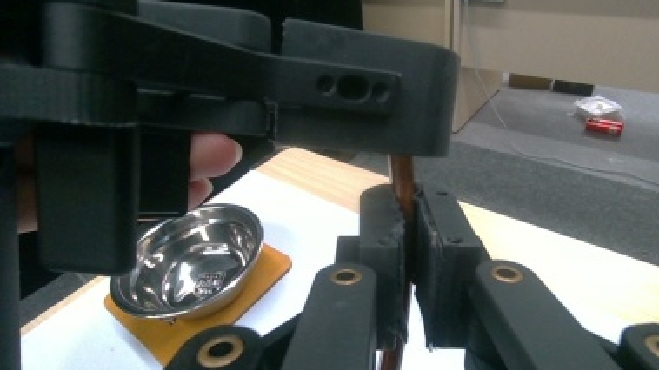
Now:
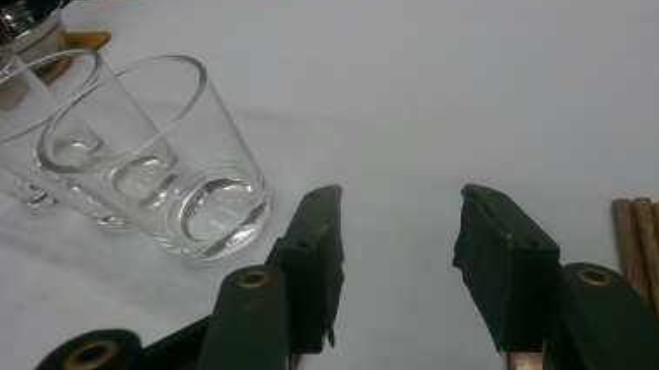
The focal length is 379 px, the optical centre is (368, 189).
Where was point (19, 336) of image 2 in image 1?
out of view
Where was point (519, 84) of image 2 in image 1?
out of view
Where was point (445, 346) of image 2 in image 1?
out of view
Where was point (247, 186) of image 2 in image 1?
out of view
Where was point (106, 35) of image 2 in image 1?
[289, 261]
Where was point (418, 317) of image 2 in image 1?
out of view
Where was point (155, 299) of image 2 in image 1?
out of view
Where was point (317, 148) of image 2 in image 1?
out of view
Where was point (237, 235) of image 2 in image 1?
out of view
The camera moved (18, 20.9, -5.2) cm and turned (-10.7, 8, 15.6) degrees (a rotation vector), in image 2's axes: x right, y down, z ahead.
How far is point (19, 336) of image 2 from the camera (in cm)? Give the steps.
Same point in image 1: out of view, so can't triangulate
Depth ≈ 20.2 cm
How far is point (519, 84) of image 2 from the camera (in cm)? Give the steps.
Same point in image 1: out of view, so can't triangulate
Depth ≈ 23.9 cm
